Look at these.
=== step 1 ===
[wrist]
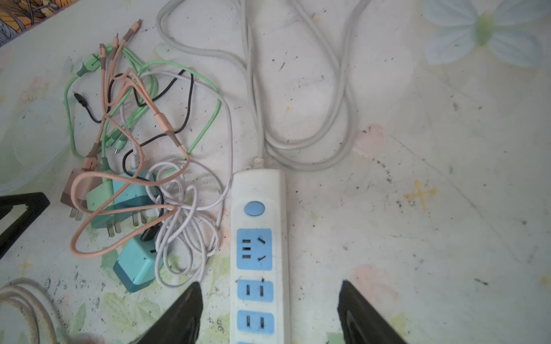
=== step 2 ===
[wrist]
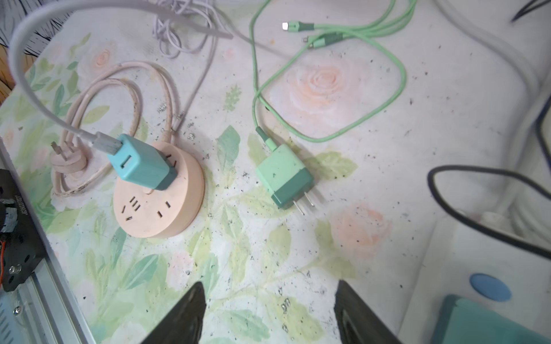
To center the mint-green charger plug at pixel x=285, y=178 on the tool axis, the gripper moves 0.6 inches right and 0.5 inches up.
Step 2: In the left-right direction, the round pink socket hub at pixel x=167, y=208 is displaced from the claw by 4.1 inches left.
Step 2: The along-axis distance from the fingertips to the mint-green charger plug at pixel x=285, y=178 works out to 3.7 inches.
